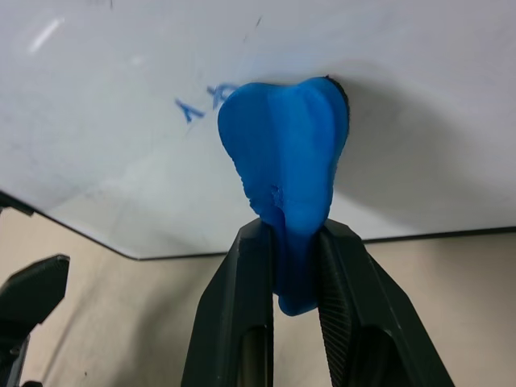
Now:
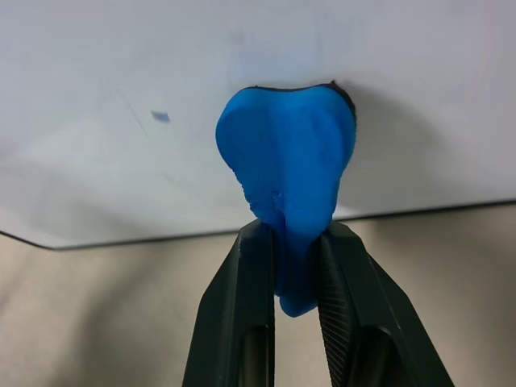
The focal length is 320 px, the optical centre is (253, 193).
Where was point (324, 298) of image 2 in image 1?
on the gripper
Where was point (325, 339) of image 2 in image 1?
on the gripper
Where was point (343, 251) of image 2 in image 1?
on the gripper
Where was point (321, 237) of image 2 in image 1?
on the gripper
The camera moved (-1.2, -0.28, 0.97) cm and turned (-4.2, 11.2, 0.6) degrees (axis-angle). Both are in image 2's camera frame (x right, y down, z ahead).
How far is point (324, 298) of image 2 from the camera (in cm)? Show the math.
Same point in image 1: it moves with the camera, so can't triangulate
Depth by eye ≈ 7.8 cm
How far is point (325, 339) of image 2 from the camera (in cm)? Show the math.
Same point in image 1: it moves with the camera, so can't triangulate
Depth by eye ≈ 7.7 cm
